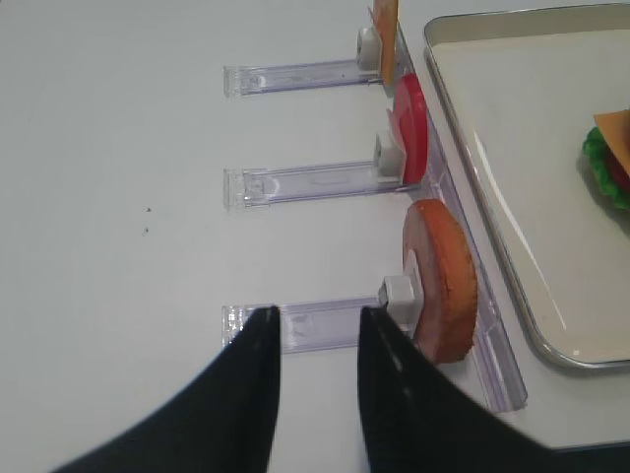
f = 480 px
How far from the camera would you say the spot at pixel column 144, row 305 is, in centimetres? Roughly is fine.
36 centimetres
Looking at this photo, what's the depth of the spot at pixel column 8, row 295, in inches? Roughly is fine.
15 inches
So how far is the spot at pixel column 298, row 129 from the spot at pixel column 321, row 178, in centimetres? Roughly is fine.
7 centimetres
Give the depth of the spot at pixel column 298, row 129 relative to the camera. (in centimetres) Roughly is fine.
46 centimetres
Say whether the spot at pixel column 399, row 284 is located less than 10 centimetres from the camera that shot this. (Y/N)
N
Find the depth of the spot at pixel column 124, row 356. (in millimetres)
340 millimetres
